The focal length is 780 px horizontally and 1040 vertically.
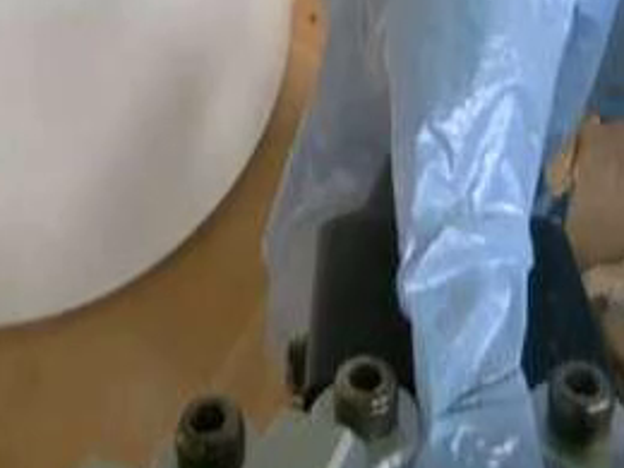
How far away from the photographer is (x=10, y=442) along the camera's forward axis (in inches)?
16.81

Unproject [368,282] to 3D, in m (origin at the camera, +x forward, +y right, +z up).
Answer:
(0.114, 0.009, -0.005)

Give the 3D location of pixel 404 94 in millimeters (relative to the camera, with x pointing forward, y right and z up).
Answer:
(101, 12, 14)

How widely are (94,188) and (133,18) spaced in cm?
8.4

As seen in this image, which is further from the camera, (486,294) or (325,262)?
(325,262)

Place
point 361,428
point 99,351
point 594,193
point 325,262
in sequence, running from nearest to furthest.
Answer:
point 361,428 → point 325,262 → point 594,193 → point 99,351

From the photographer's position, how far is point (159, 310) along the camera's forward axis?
1.498 ft

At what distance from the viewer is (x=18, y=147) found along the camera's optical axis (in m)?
0.333

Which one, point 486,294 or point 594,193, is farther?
point 594,193

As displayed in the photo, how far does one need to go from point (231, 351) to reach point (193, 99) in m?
0.121

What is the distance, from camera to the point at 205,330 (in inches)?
17.90

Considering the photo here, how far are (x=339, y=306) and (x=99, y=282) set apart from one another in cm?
34.5

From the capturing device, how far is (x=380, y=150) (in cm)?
12.8

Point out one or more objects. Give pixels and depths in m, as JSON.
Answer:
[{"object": "blue bag", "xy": [476, 241], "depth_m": 0.098}]

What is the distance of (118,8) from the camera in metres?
0.305

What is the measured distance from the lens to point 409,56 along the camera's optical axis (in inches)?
4.01

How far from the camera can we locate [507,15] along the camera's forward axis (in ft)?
0.333

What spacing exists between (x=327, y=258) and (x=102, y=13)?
0.688 ft
